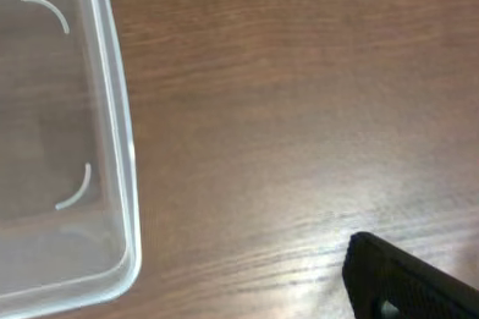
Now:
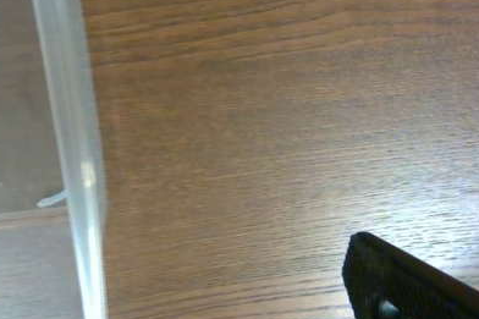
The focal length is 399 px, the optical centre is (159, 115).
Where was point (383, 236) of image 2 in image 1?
[307, 214]
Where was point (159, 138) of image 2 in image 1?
[146, 150]
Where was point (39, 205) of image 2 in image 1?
[56, 208]
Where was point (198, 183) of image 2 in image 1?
[176, 183]
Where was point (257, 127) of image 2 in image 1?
[214, 139]
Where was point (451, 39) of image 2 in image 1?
[333, 75]
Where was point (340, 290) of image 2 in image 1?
[282, 259]
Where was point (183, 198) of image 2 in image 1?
[165, 195]
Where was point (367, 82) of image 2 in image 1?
[284, 104]
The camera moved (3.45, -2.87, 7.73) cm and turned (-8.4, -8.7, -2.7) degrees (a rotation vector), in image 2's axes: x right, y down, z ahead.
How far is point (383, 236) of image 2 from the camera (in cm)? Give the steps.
Same point in image 1: (307, 214)
Lens distortion: small
Without the rotation = (307, 214) rotated by (8.4, 8.7, 2.7) degrees = (372, 167)
Parallax in y = 167 - 236 = -69 px
Pixels from centre = 167 - 115 = 52 px
Depth = (focal length × move down - pixels from centre × move ahead) / parallax = (399 × (-2.87) - 52 × 7.73) / (-69) = (-1145.13 - 401.96) / (-69) = -1547.09 / (-69) = 22.4 cm
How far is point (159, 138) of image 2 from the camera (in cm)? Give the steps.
Same point in image 1: (146, 150)
Lens distortion: small
Without the rotation = (146, 150) rotated by (8.4, 8.7, 2.7) degrees = (207, 92)
Parallax in x = 207 - 159 = 48 px
Pixels from centre = 207 - 159 = 48 px
Depth = (focal length × move right - pixels from centre × move ahead) / parallax = (399 × 3.45 - 48 × 7.73) / 48 = (1376.55 - 371.04) / 48 = 1005.51 / 48 = 20.9 cm
